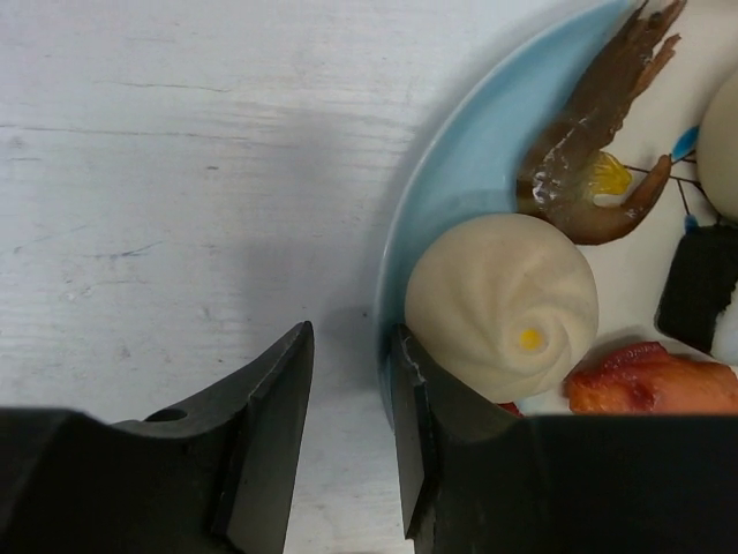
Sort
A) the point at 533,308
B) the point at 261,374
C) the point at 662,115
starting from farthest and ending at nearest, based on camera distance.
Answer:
the point at 662,115 → the point at 533,308 → the point at 261,374

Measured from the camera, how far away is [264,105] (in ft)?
0.451

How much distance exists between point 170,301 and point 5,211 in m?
0.054

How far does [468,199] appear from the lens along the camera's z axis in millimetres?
150

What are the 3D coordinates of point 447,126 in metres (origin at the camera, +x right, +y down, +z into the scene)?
(0.025, -0.050, 0.143)

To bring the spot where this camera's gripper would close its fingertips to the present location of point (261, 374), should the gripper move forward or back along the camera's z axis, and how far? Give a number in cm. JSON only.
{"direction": "back", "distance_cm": 5.2}

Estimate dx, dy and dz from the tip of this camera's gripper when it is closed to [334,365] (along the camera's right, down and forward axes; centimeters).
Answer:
(-0.6, 1.3, 1.3)

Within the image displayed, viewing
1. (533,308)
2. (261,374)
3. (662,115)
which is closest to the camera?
(261,374)

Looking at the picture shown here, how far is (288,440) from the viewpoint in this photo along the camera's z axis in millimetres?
108

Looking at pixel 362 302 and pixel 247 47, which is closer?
pixel 247 47

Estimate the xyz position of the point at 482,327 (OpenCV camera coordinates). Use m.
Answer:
(0.033, 0.013, 0.131)

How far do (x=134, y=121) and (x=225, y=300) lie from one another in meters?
0.061

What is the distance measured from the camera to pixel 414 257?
15.2 cm

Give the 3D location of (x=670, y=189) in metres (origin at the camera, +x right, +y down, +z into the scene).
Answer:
(0.106, -0.033, 0.157)

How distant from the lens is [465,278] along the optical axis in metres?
0.133

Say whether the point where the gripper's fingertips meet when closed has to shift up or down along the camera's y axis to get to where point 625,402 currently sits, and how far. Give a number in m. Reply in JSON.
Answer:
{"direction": "down", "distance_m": 0.024}

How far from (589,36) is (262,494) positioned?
15.7 cm

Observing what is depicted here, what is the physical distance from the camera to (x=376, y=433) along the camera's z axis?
172 millimetres

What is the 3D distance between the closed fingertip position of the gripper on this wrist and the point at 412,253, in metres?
0.034

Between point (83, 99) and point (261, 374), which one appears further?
point (83, 99)

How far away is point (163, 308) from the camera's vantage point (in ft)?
0.489

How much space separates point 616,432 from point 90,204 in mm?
152

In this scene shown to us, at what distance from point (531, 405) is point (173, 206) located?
14.2 centimetres

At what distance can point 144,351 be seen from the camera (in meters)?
0.152

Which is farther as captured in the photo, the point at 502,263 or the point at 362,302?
the point at 362,302

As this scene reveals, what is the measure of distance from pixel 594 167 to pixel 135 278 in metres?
0.151

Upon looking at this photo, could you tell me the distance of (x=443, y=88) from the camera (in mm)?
143
